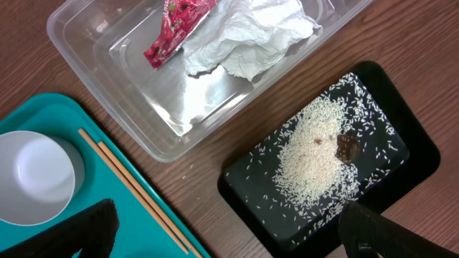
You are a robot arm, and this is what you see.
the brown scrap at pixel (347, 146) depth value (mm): 344
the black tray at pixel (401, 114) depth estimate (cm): 33
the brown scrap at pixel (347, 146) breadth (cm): 3
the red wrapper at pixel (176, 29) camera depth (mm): 288
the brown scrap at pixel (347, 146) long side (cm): 5
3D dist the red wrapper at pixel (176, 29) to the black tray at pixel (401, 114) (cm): 33
